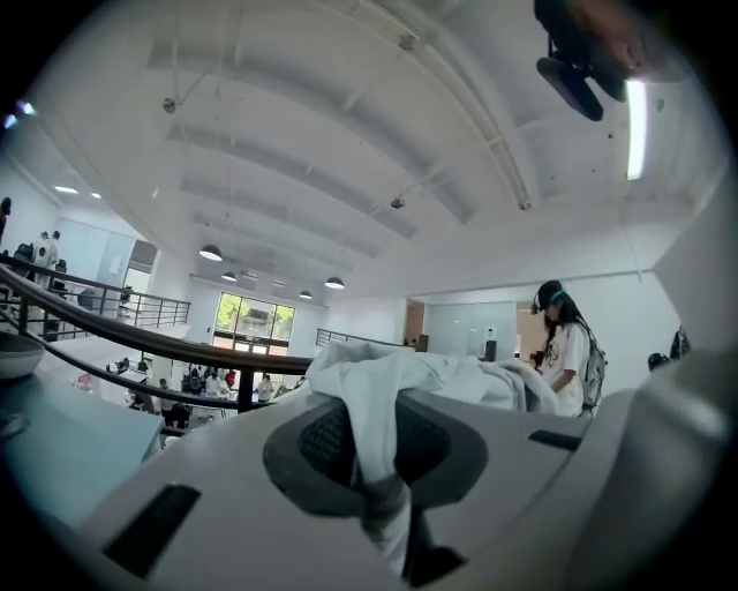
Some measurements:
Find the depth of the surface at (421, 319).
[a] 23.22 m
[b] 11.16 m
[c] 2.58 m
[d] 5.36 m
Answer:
[d]
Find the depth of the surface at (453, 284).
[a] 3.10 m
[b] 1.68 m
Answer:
[a]
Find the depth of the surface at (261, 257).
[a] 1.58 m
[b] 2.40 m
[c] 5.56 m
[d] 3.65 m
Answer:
[c]
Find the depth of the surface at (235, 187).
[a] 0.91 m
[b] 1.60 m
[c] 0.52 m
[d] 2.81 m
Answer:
[d]
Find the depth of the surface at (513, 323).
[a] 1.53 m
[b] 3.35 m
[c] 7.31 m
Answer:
[b]
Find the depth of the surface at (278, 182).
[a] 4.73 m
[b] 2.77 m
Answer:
[b]
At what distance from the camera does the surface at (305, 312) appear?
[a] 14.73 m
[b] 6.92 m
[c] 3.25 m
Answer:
[b]
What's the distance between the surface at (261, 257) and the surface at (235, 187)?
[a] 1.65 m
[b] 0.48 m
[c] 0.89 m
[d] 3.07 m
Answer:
[d]
